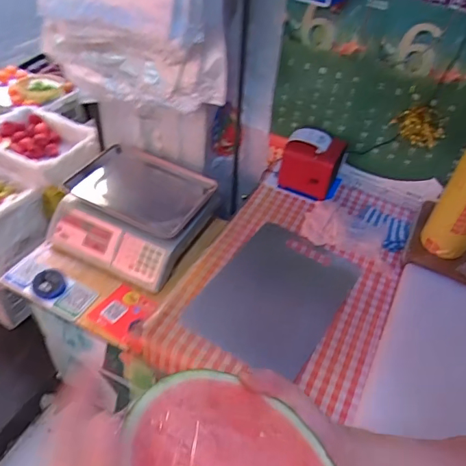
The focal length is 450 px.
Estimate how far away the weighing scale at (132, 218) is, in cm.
115.4
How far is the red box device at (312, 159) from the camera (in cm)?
107.4
